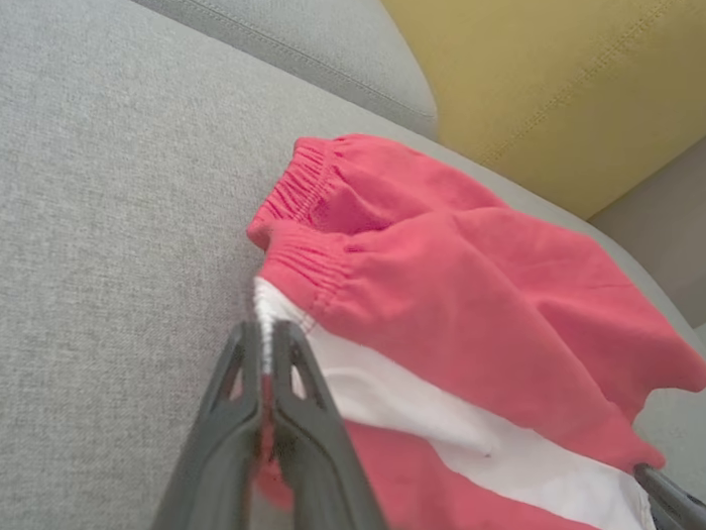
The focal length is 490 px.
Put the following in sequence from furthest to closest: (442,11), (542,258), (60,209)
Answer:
(442,11) → (542,258) → (60,209)

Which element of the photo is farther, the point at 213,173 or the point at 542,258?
the point at 542,258

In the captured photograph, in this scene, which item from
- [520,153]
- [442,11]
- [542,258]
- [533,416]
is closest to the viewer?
[533,416]

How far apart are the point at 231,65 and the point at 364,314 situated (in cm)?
26.0

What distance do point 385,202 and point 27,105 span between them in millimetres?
157

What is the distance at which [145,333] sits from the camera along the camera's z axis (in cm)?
15.4

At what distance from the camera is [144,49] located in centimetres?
26.5

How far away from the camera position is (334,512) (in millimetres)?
62

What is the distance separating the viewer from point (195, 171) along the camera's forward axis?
0.219m

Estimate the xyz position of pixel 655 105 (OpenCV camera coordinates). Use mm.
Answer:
(379, -202, 701)

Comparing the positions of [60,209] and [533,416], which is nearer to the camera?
[60,209]

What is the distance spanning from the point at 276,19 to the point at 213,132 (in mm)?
331

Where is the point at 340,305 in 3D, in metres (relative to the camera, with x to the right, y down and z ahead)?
(-0.003, 0.010, 0.117)

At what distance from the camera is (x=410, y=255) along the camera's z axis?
0.422ft

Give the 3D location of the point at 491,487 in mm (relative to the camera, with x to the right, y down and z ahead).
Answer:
(57, 93, 212)

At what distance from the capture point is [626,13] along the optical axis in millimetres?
624

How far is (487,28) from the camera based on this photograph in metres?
0.748

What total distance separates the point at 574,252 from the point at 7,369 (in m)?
0.250

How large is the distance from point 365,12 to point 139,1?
358 mm

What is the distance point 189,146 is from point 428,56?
0.674 metres

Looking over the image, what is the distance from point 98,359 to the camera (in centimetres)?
13.8

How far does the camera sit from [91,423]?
12.7 cm

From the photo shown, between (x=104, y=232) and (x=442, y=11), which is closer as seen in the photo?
(x=104, y=232)
